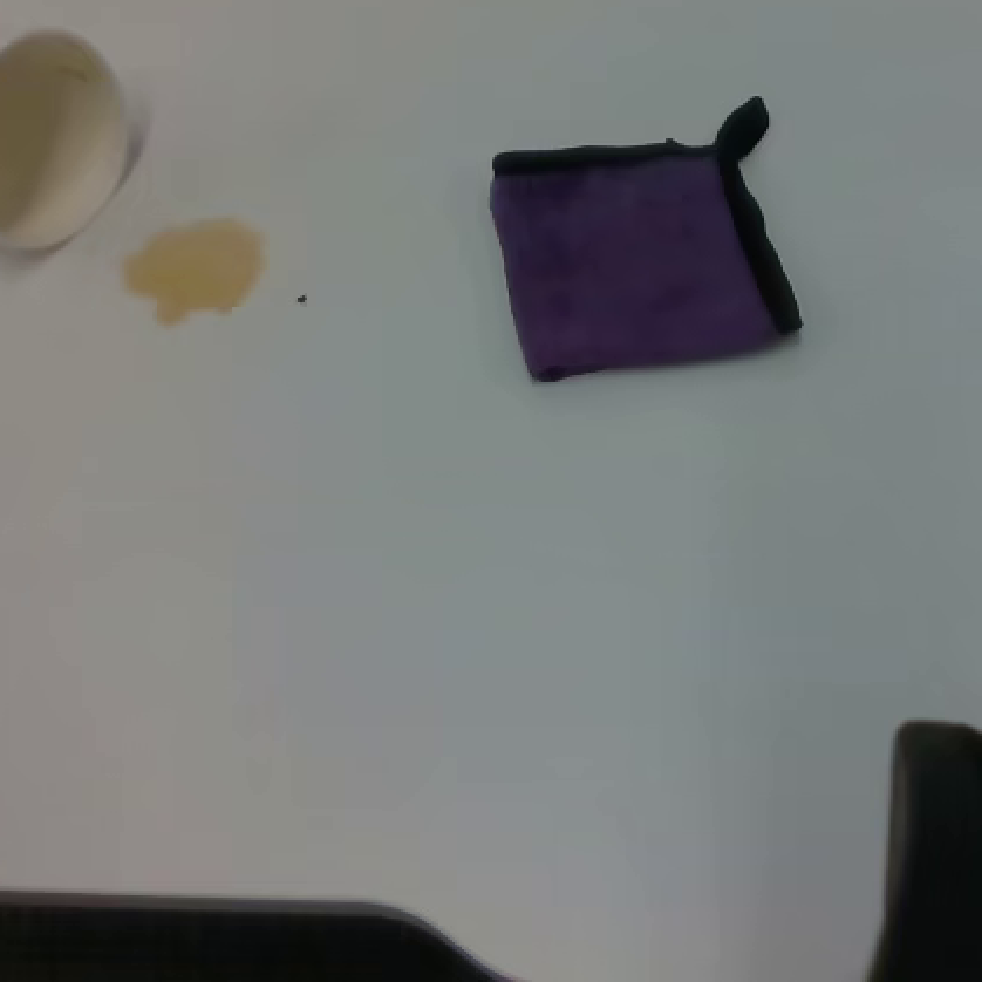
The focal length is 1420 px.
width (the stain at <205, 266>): 56 millimeters
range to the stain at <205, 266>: 595 millimeters
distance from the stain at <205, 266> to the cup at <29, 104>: 94 millimeters
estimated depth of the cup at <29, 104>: 585 millimeters
